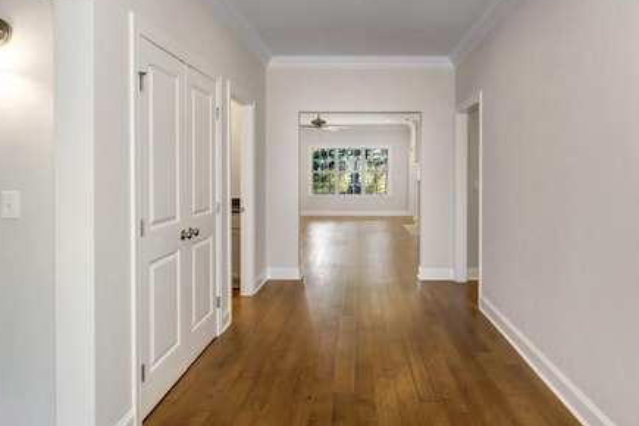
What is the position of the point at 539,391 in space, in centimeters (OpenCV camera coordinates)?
(131, 106, 286)

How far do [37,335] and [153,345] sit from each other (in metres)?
0.61

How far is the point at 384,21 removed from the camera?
4.15 m

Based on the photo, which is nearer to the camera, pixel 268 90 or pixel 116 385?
pixel 116 385

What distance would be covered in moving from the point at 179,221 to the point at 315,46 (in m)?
2.85

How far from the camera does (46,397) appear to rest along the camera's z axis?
2313mm

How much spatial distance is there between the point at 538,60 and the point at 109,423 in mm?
3092

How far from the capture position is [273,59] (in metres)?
5.57

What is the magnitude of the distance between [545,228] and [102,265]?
8.09 ft

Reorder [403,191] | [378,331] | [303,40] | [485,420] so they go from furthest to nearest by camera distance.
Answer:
[403,191], [303,40], [378,331], [485,420]

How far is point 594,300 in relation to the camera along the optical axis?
2.33 meters

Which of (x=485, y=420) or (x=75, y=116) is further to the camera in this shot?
(x=485, y=420)

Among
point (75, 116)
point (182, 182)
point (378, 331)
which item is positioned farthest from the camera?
point (378, 331)

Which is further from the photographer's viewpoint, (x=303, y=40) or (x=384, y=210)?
(x=384, y=210)

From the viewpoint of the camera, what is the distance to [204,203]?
3.55 metres

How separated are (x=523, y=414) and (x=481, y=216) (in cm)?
215

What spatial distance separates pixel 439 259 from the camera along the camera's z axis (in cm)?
571

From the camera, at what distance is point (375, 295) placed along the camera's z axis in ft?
16.7

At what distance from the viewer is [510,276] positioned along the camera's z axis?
12.0 feet

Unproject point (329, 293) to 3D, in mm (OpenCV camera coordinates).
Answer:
(123, 847, 5244)

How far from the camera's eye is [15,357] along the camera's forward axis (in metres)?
2.31

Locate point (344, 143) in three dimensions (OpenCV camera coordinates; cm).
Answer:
(75, -205, 1395)

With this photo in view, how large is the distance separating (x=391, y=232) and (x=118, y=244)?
8.31 m
